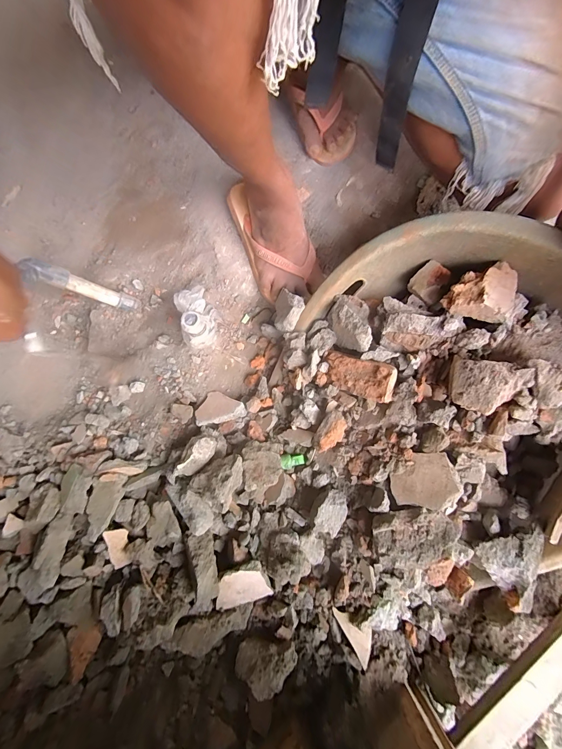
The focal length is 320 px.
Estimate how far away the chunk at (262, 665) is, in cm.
36.7
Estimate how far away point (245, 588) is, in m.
0.40
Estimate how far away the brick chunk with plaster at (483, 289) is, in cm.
38.5
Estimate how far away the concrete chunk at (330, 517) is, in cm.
41.6
